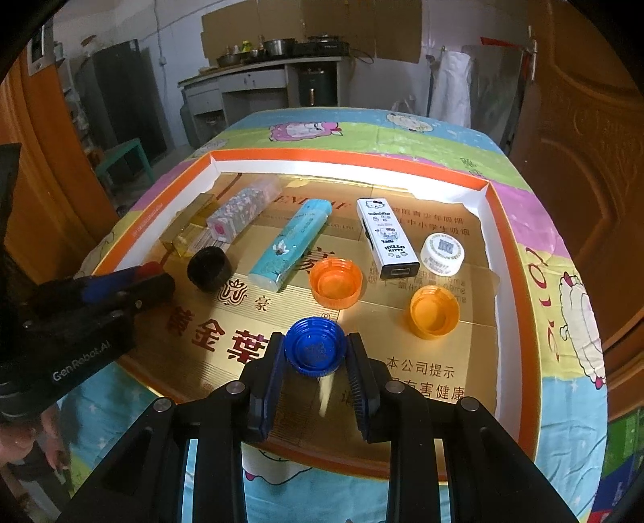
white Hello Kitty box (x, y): 389,237
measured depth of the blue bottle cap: 12 cm
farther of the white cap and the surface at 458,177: the surface at 458,177
